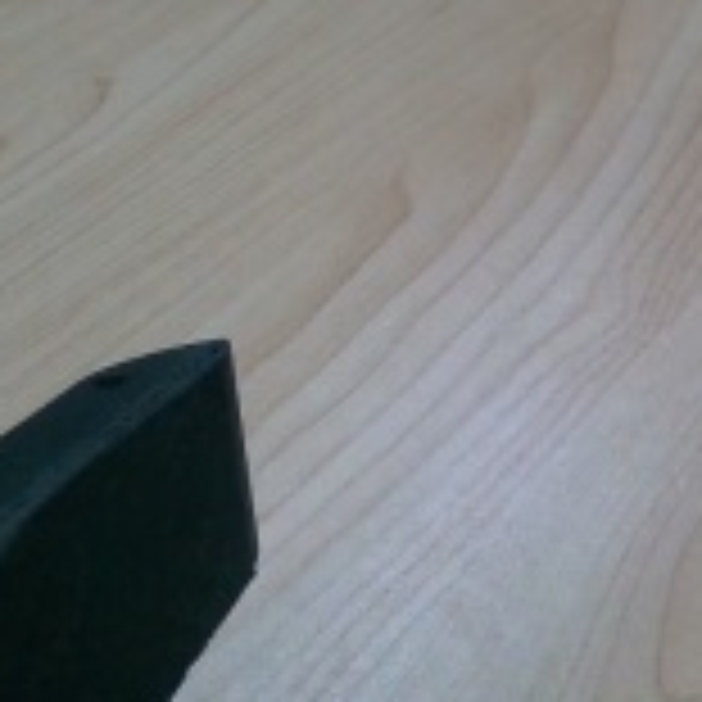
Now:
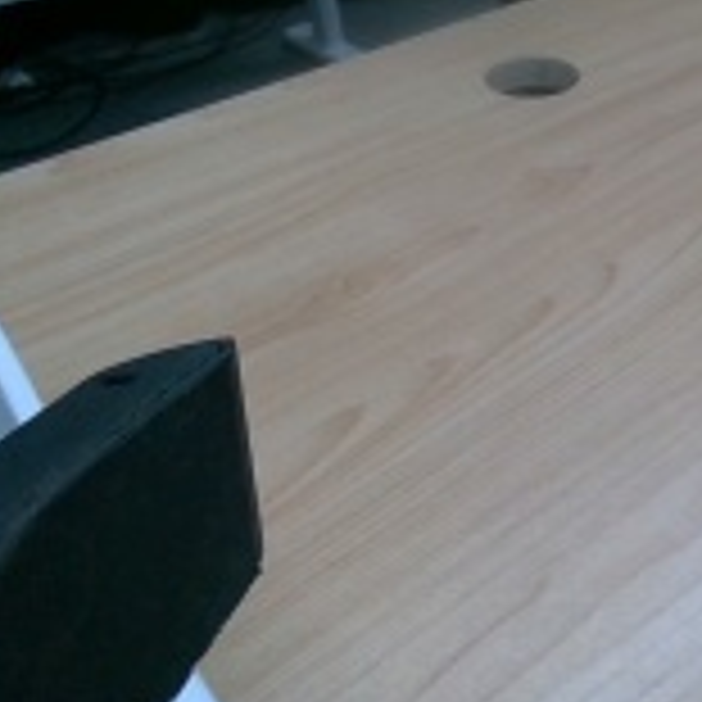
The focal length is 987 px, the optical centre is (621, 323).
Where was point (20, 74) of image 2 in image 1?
out of view
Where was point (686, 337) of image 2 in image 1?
[193, 167]
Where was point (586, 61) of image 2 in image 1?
out of view
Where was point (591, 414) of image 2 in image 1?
[29, 297]
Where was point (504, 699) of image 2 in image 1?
out of view
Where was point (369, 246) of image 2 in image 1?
out of view
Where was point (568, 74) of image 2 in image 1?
out of view
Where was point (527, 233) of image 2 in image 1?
out of view
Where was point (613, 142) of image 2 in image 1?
out of view
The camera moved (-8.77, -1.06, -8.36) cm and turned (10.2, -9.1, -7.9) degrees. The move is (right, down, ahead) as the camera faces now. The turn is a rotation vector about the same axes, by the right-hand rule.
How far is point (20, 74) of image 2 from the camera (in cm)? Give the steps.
Match in image 1: out of view, so can't triangulate
Depth by eye ~ 179.3 cm
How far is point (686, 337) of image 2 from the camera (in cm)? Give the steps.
Match in image 1: (193, 167)
Lens distortion: small
Without the rotation = (193, 167) rotated by (-10.2, 9.1, 7.9) degrees = (385, 304)
Shift in x = 385 - 686 = -301 px
Pixels from centre = 385 - 621 = -236 px
Depth = (focal length * move right - pixels from centre * move ahead) / shift = (987 * (-8.77) - (-236) * (-8.36)) / (-301) = (-8655.99 - 1972.96) / (-301) = -10628.95 / (-301) = 35.3 cm
